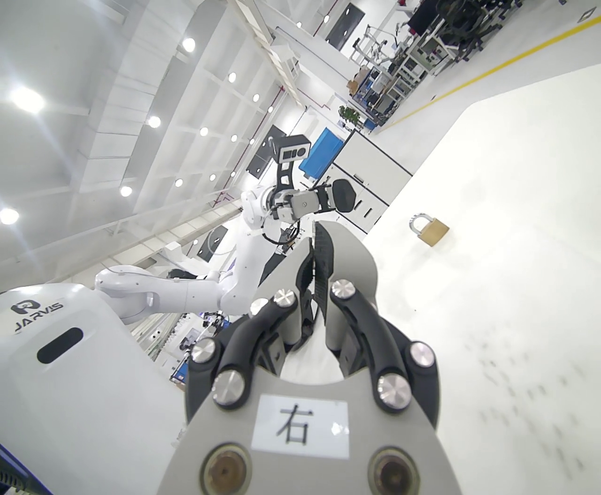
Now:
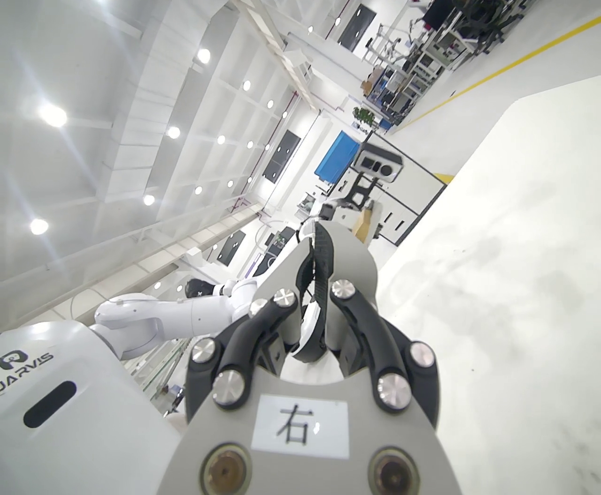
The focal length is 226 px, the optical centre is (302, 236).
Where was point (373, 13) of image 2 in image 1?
[362, 13]
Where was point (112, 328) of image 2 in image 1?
[111, 296]
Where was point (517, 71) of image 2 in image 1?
[491, 78]
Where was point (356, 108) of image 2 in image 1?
[341, 107]
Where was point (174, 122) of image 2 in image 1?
[155, 111]
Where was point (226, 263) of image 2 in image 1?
[207, 259]
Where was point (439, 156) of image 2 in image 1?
[416, 156]
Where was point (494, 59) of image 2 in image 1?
[473, 66]
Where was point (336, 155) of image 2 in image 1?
[320, 152]
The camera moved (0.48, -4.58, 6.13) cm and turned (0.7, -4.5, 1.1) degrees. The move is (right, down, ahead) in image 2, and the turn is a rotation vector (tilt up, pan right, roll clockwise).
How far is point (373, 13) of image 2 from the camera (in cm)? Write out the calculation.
Match in image 1: (362, 13)
Lens distortion: too large to triangulate
Depth by eye ≈ 536.6 cm
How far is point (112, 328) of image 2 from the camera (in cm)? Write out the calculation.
Match in image 1: (111, 296)
Lens distortion: too large to triangulate
Depth by eye ≈ 45.1 cm
